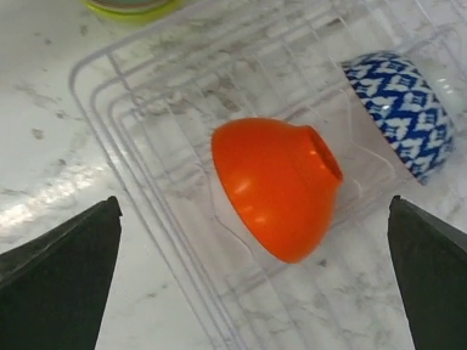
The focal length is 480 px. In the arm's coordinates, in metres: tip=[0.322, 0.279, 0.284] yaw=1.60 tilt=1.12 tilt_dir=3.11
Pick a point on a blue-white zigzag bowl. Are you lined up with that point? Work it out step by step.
Blue-white zigzag bowl: pixel (398, 97)
Spot straight below the gripper: (217, 249)
Offset right in the image ≈ 0.115 m
Offset up in the image ≈ 0.095 m
Image right, in the arm's axes = (cos(yaw), sin(yaw)) = (cos(1.60), sin(1.60)) = (-0.029, 1.000)
Image up, in the arm's axes = (-sin(yaw), cos(yaw)) = (-1.000, -0.029)
Move = offset right · image right + offset up · image up = 0.115 · (-0.029, 1.000) + 0.095 · (-1.000, -0.029) = (-0.098, 0.112) m
Goal = tip + move = (0.322, 0.279) + (-0.098, 0.112) = (0.224, 0.391) m
Distance to move = √((-0.098)² + 0.112²) = 0.149 m
Lined up (within 0.02 m)? 0.149 ≥ 0.02, so no
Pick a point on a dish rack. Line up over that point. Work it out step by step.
Dish rack: pixel (311, 340)
Spot straight below the gripper: (217, 249)
Offset right in the image ≈ 0.080 m
Offset up in the image ≈ -0.076 m
Image right, in the arm's axes = (cos(yaw), sin(yaw)) = (cos(1.60), sin(1.60)) = (-0.029, 1.000)
Image up, in the arm's axes = (-sin(yaw), cos(yaw)) = (-1.000, -0.029)
Move = offset right · image right + offset up · image up = 0.080 · (-0.029, 1.000) + (-0.076) · (-1.000, -0.029) = (0.074, 0.082) m
Goal = tip + move = (0.322, 0.279) + (0.074, 0.082) = (0.396, 0.361) m
Distance to move = √(0.074² + 0.082²) = 0.110 m
Lined up before moving (within 0.02 m)? 0.110 ≥ 0.02, so no
